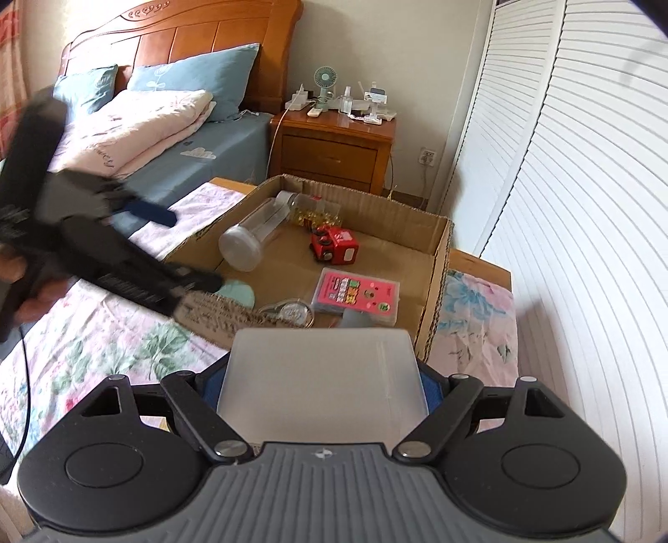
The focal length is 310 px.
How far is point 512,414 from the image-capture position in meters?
0.063

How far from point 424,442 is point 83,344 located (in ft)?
1.226

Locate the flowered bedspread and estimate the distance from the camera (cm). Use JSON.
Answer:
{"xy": [105, 334], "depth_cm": 29.2}

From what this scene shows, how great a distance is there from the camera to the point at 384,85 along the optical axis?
1224mm

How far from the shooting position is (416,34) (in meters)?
1.010

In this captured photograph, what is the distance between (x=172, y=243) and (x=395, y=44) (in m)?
1.337

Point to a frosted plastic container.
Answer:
[322, 384]

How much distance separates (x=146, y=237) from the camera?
0.420 meters

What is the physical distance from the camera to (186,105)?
920mm

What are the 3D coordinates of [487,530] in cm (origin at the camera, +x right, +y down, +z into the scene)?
(2.6, 3.9, 3.3)

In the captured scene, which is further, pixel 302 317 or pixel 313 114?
pixel 313 114

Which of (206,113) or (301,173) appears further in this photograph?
(301,173)

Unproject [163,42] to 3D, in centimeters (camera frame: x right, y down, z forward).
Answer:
(-81.4, -124.1, 106.0)

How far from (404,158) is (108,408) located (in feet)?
5.327

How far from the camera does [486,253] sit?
75.4 cm

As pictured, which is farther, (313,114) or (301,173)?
(301,173)

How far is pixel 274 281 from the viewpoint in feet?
1.174

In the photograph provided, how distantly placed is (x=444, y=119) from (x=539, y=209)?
101.7 cm

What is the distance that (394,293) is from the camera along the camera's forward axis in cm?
33.0
